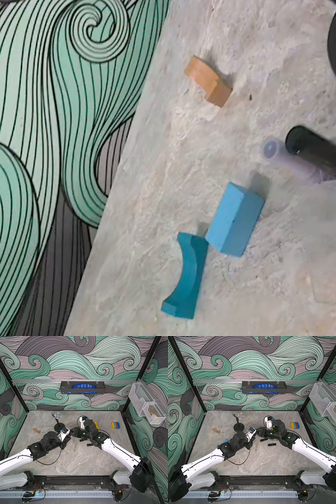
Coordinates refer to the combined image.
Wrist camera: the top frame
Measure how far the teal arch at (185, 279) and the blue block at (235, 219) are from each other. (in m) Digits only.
0.097
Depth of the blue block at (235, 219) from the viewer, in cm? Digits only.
44.0
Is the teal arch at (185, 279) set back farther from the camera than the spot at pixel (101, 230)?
no
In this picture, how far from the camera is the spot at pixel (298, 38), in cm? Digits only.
43.2
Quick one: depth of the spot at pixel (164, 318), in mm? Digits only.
532
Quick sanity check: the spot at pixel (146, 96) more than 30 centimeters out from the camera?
yes
